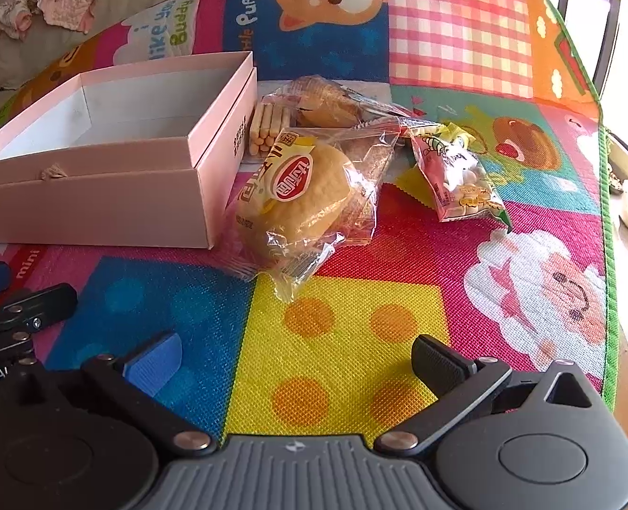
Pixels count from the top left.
- The spot at pixel [236, 416] nearer to the lens than the spot at pixel [435, 470]? Yes or no?
- no
- How far is the spot at pixel [163, 164] from the spot at pixel [236, 416]?
- about 11.8 cm
- what is distance between the spot at pixel [250, 335] and the spot at pixel [230, 145]
- about 12.0 cm
- Measure how far the spot at pixel [328, 306] and the spot at pixel [435, 470] are from each other.
- about 12.4 cm
- Find the depth of the spot at pixel [586, 173].
- about 28.2 cm
- How far away does the spot at pixel [163, 164] sit from the point where this was shot?
- about 15.3 cm
- What distance separates the spot at pixel [328, 306] from the camera?
- about 17.2 cm
